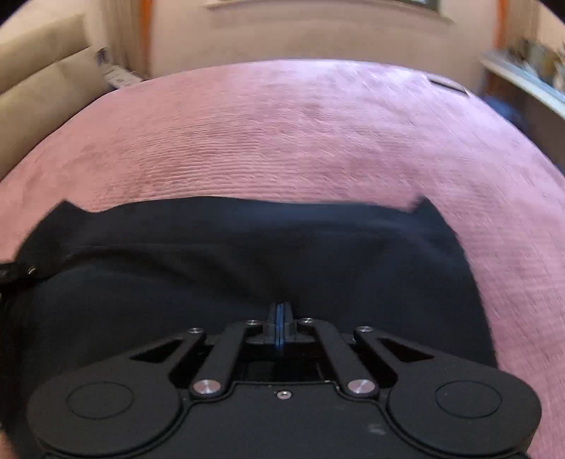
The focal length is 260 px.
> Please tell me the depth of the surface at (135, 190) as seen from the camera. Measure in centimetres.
around 34 cm
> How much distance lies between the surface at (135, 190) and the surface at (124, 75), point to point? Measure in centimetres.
around 182 cm
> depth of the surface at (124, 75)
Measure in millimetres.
around 1339 mm
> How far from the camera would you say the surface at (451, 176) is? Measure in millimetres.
around 335 mm
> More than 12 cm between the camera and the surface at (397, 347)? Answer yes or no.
no
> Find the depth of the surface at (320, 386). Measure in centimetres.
around 6 cm
